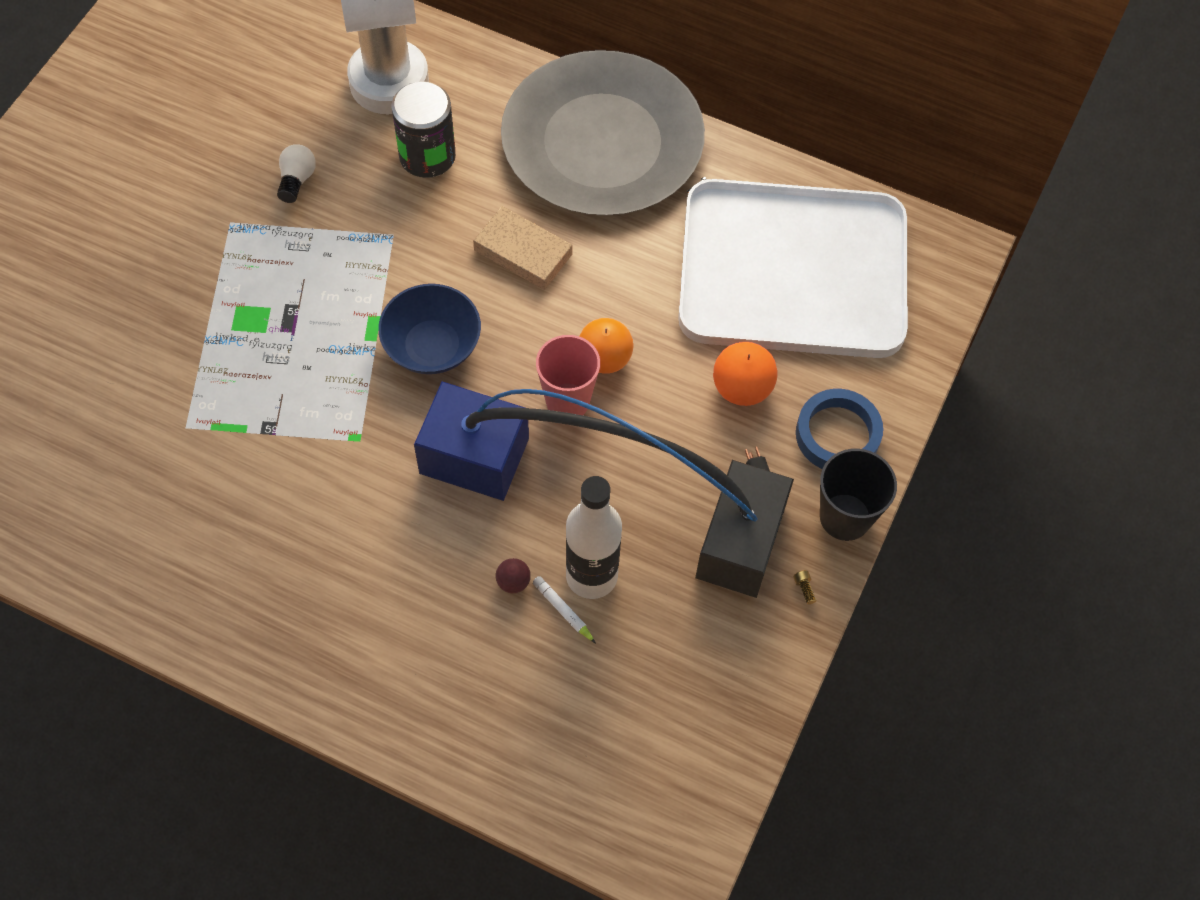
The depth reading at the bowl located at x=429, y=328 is 6 feet.
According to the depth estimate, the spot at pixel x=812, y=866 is 8 feet from the camera.
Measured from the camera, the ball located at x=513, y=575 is 6 feet away.
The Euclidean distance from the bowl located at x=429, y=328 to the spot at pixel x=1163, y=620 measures 5 feet.
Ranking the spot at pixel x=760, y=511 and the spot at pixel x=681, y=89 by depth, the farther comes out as the spot at pixel x=681, y=89.
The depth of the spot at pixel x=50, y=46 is 10 feet.
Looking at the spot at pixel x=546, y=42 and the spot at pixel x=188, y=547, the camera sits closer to the spot at pixel x=188, y=547.
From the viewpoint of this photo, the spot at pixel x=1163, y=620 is 9 feet away.
